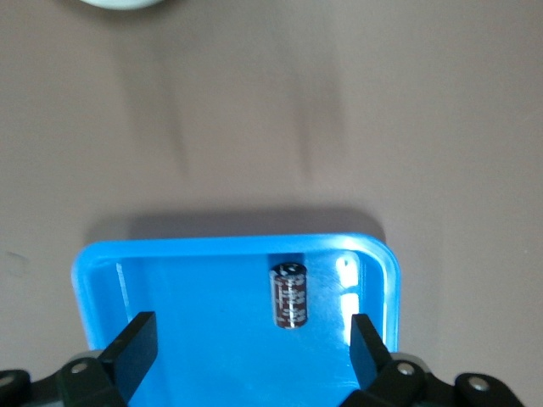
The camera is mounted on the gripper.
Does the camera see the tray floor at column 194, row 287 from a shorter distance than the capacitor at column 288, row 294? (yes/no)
no
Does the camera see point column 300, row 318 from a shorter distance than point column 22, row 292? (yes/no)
yes
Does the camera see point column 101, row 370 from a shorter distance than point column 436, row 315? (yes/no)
yes
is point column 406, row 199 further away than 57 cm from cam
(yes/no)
no
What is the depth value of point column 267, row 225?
roughly 27.6 cm
